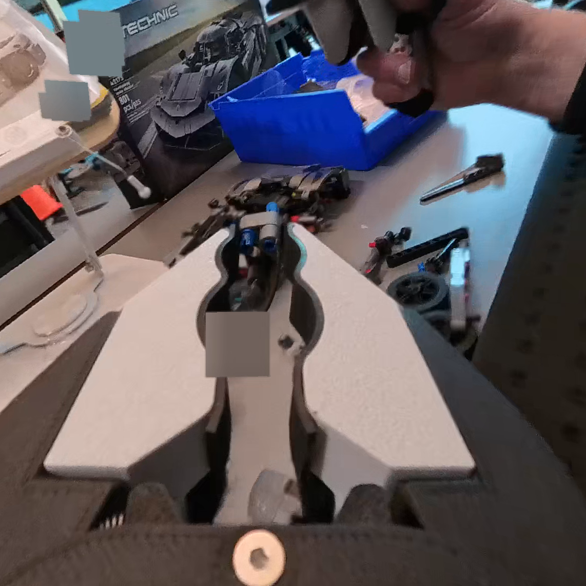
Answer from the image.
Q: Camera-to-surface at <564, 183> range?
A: That's 13.1 inches.
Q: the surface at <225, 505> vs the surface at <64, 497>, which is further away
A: The surface at <225, 505>.
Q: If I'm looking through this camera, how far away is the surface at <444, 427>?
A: Close to 2.8 inches.
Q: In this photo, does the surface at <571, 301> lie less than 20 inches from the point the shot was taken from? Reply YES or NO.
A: YES
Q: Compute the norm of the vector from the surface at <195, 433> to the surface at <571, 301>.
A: Estimated: 9.8 inches.
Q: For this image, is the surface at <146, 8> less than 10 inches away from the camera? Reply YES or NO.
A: NO
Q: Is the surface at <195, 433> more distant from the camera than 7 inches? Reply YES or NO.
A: NO
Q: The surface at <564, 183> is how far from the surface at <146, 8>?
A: It's about 22.9 inches.
